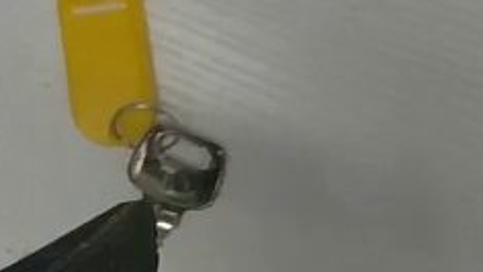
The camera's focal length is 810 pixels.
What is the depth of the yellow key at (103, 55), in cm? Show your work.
Physical span ≈ 2.3 cm
Endpoints: (66, 60), (149, 49)
Span in the image = √((149 − 66)² + (60 − 49)²) = 84 px
Distance from the camera = focal length × physical span ÷ span in the image = 810 × 2.3 ÷ 84 = 22.2 cm
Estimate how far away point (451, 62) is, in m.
0.224
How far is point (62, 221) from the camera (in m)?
0.222
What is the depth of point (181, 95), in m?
0.221
